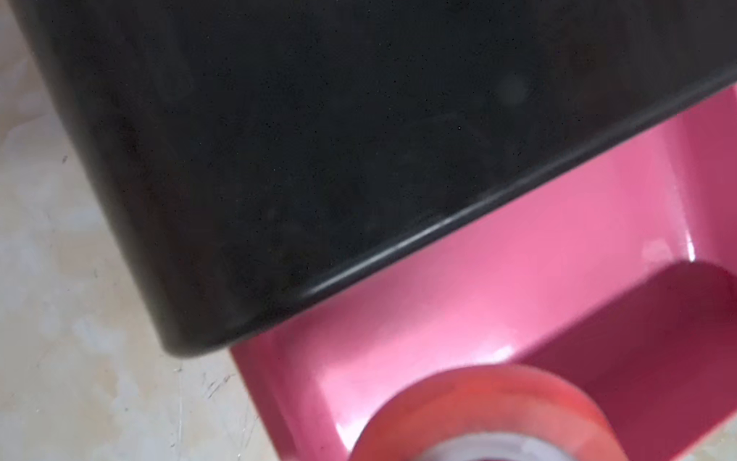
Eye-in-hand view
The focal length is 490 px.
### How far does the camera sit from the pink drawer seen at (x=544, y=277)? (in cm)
Relative to the camera, the pink drawer seen at (x=544, y=277) sits at a depth of 16.6 cm.

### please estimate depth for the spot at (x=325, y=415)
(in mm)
The depth of the spot at (x=325, y=415) is 145 mm.

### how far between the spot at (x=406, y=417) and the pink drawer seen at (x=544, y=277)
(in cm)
The direct distance between the spot at (x=406, y=417) and the pink drawer seen at (x=544, y=277) works out to 10.1 cm.

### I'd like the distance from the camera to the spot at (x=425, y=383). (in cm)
The camera is separated from the spot at (x=425, y=383) by 8.5 cm.

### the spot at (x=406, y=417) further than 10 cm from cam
No.

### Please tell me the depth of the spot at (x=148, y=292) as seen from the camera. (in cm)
The z-distance from the camera to the spot at (x=148, y=292) is 10.4 cm.

